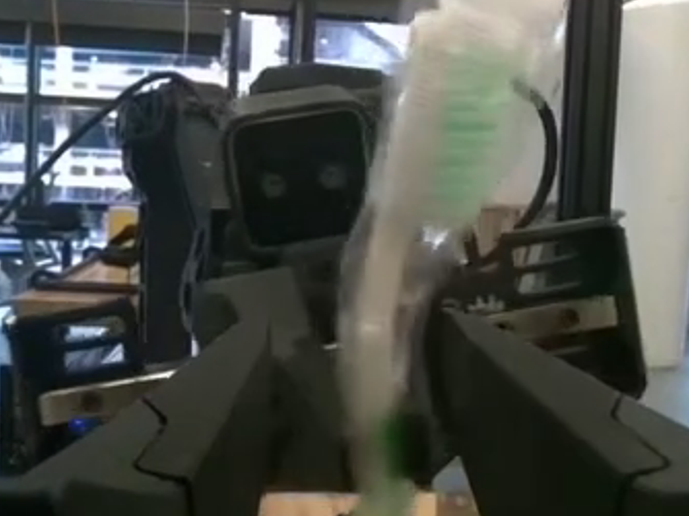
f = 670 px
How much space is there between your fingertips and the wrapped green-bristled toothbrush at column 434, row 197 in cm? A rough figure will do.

roughly 3 cm

